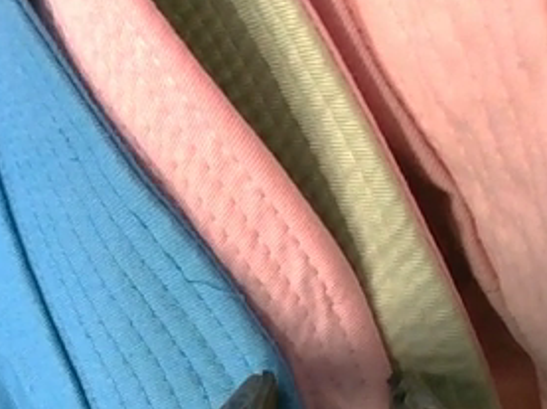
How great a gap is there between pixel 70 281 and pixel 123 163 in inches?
1.36

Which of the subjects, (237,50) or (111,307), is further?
(111,307)

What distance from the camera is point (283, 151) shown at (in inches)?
5.39

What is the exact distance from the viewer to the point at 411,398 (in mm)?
123

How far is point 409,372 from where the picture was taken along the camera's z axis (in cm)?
13.2

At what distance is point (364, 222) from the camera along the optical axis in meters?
0.13

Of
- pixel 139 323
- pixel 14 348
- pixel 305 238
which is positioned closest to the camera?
pixel 305 238

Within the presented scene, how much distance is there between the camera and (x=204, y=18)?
141mm

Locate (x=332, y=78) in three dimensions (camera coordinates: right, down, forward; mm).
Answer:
(10, -20, 126)

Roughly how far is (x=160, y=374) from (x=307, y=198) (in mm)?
53

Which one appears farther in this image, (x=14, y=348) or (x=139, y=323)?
(x=14, y=348)

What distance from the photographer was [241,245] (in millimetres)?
139

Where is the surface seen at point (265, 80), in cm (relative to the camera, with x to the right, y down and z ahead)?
(-0.1, -2.1, 13.6)

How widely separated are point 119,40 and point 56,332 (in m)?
0.07

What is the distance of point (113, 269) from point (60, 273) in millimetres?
18

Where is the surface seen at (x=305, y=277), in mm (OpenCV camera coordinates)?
(6, 13, 134)

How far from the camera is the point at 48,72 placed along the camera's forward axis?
0.517 feet

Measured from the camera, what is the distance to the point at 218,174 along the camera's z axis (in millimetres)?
138

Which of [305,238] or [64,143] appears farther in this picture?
[64,143]

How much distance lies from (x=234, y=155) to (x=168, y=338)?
0.04m

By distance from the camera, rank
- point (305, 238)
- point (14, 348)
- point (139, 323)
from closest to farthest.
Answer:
point (305, 238) < point (139, 323) < point (14, 348)

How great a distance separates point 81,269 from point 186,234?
3.3 cm

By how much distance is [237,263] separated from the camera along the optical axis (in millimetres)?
141
